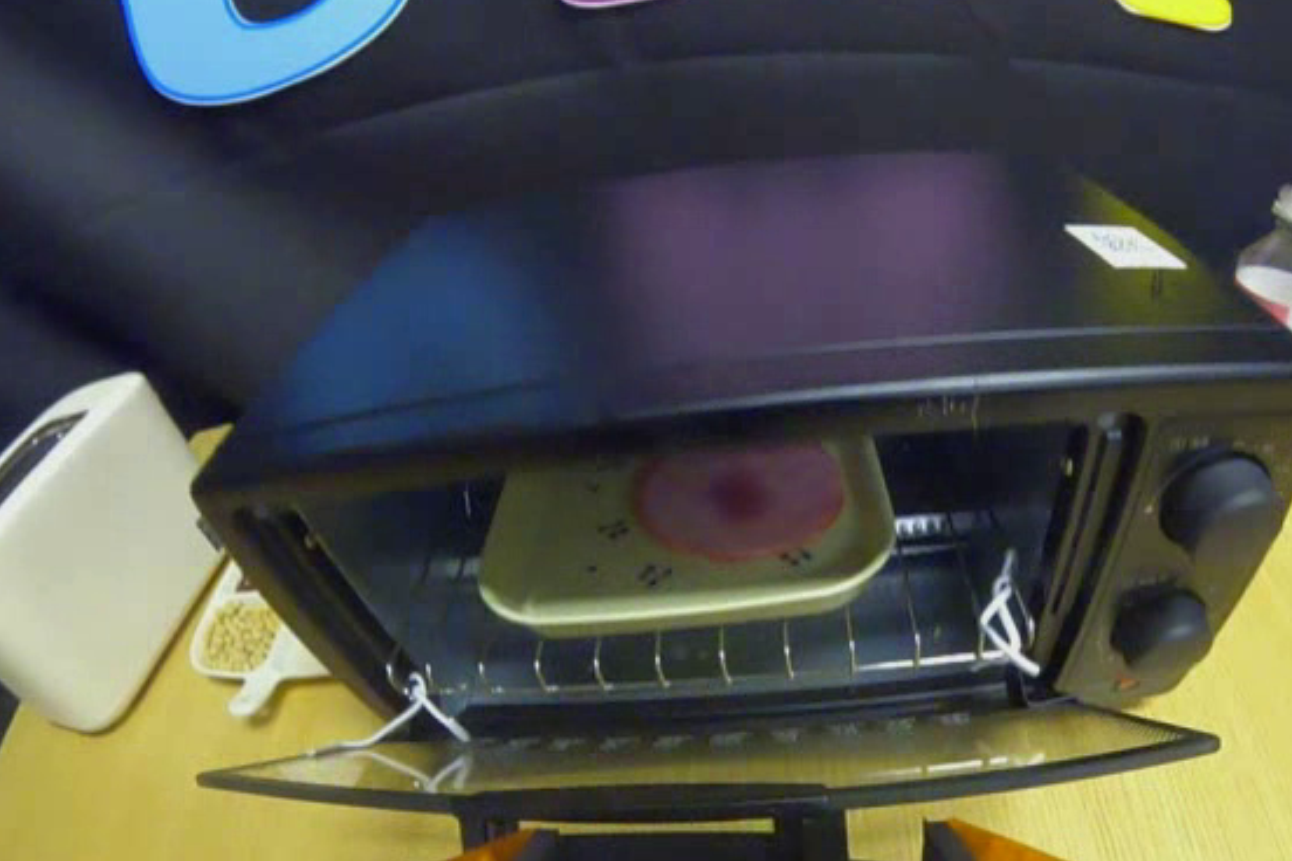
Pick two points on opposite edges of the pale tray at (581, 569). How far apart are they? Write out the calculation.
True size ≈ 17.4 cm
Edge pixels: (480, 562), (892, 517)
Size in the image = √((892 − 480)² + (562 − 517)²) = 414 px
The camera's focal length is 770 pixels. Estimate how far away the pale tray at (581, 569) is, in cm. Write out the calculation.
Depth = focal length × true size / size in the image = 770 × 17.4 / 414 = 32.4 cm
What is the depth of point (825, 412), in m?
0.173
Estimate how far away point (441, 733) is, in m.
0.291
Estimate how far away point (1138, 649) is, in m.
0.237
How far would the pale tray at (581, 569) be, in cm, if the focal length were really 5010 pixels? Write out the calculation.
Depth = focal length × true size / size in the image = 5010 × 17.4 / 414 = 210.6 cm
